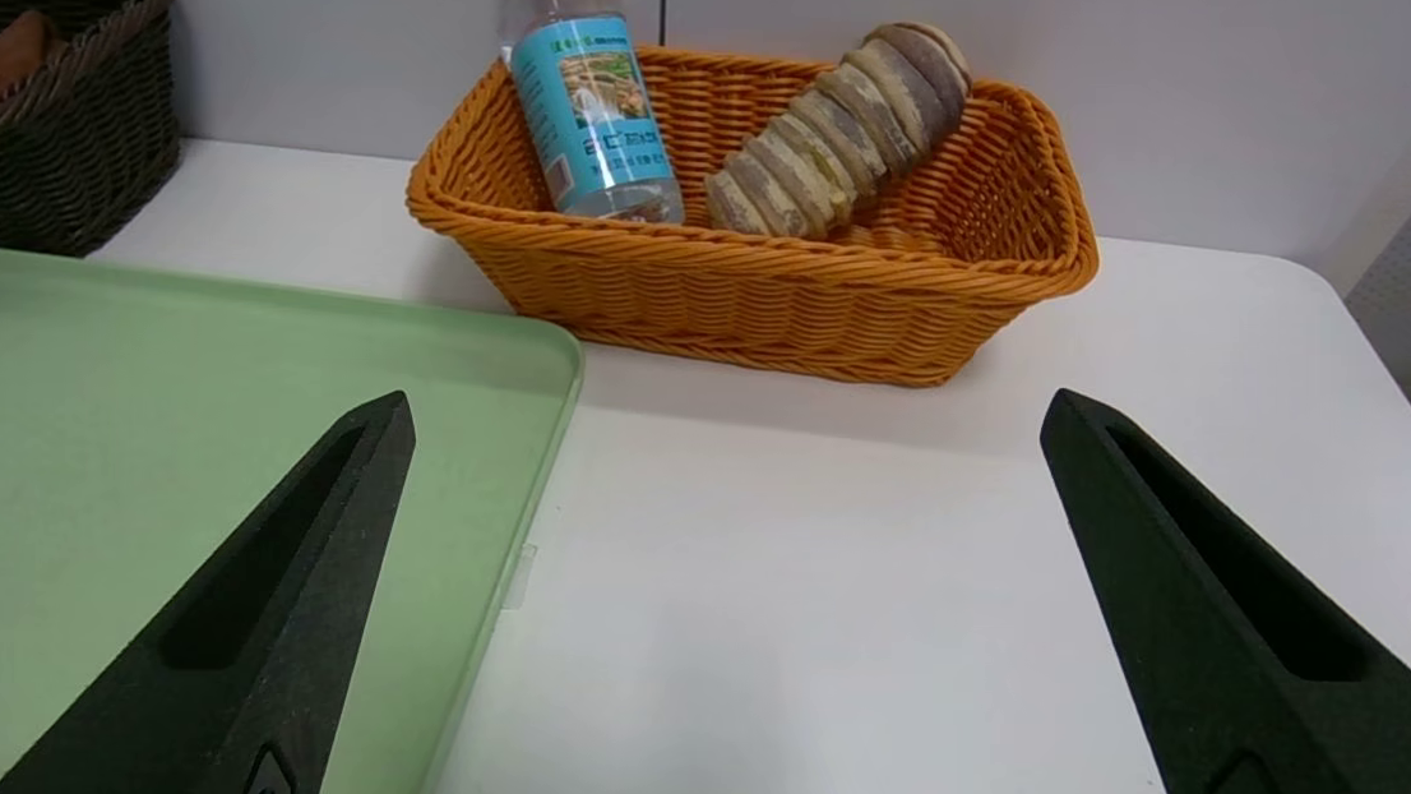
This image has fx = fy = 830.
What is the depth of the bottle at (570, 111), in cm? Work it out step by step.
Physical size ~ 6.0 cm
Edges: (528, 125), (645, 88)
Size in pixels = sqrt((645 - 528)**2 + (125 - 88)**2) = 123 px
Distance from the camera = focal length * physical size / size in pixels = 830 * 6.0 / 123 = 40.5 cm
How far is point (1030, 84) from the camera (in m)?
0.450
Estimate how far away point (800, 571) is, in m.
0.333
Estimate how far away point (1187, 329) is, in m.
0.451
